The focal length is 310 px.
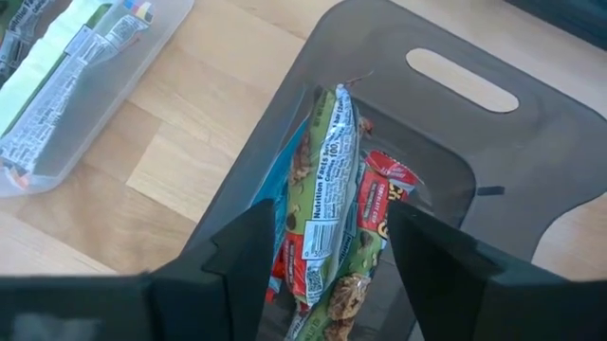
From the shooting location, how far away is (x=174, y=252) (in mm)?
187

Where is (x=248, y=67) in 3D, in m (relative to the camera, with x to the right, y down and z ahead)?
(-0.037, -0.069, 0.208)

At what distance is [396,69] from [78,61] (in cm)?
17.9

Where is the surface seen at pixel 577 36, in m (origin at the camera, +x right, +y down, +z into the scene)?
(0.196, -0.095, 0.218)

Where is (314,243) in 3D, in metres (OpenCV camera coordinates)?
(0.006, 0.036, 0.150)

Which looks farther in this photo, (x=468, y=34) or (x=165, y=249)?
(x=468, y=34)

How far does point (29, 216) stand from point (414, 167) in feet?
0.80

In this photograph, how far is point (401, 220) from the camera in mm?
95

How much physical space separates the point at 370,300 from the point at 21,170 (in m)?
0.22

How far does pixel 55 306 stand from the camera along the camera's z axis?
34 mm

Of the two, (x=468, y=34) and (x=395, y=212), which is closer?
(x=395, y=212)

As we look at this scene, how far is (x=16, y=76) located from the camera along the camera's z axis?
167 mm

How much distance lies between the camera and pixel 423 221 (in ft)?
0.29

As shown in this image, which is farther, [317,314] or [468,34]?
[468,34]

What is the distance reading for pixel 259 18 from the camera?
21.3 centimetres

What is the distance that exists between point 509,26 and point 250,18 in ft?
0.61

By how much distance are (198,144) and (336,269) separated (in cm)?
11.6

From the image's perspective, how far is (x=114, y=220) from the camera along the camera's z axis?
0.620ft

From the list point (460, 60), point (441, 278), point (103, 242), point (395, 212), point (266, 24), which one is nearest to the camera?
point (441, 278)

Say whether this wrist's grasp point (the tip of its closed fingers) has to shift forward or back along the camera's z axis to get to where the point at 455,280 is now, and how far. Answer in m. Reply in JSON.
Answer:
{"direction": "back", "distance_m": 0.040}

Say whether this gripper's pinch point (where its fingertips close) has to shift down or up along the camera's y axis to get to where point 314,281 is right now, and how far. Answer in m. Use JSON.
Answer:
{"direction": "down", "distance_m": 0.037}

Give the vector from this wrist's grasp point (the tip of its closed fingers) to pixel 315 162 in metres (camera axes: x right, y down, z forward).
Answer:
(-0.005, -0.022, 0.036)

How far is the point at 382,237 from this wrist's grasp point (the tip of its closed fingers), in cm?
6.2

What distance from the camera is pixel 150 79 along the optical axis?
0.667ft

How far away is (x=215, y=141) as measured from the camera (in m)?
0.20

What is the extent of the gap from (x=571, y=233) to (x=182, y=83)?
10.86 inches

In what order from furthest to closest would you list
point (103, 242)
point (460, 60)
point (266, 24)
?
1. point (266, 24)
2. point (103, 242)
3. point (460, 60)
